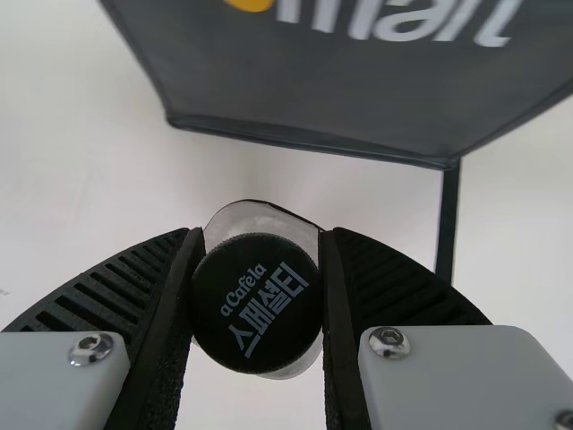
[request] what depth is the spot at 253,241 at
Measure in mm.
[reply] 94 mm
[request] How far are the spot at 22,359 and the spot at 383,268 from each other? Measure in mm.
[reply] 79 mm
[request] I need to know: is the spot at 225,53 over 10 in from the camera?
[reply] No
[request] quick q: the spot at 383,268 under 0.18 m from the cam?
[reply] Yes
